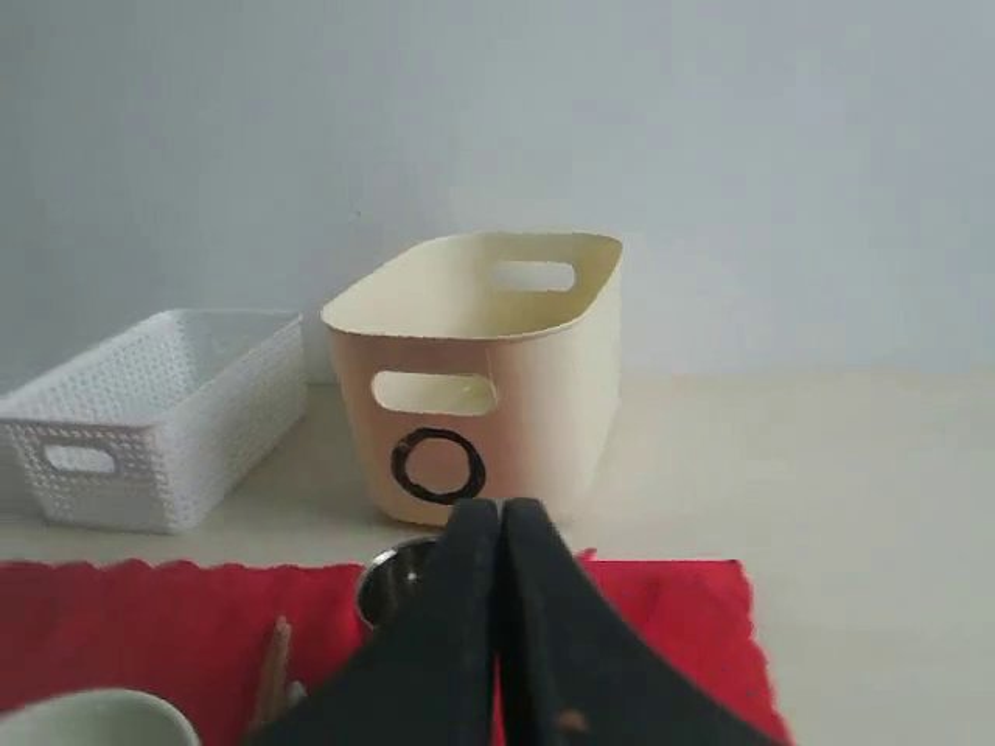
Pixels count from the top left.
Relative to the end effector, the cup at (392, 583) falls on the left.
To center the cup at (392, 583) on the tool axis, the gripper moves 4.7 cm left and 15.5 cm down.
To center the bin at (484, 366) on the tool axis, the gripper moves 0.4 cm left and 9.5 cm down.
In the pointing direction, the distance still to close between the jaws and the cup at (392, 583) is 19.3 cm.
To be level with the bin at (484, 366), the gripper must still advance 31.0 cm.
